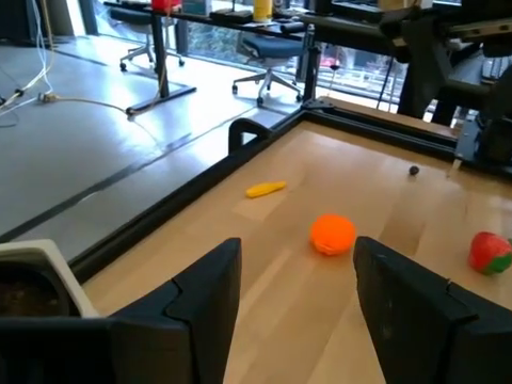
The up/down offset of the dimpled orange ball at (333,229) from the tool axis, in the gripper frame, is 12.0 cm down.
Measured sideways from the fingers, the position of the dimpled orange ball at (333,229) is 6.5 cm right.
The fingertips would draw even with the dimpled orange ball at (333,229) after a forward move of 27.0 cm.
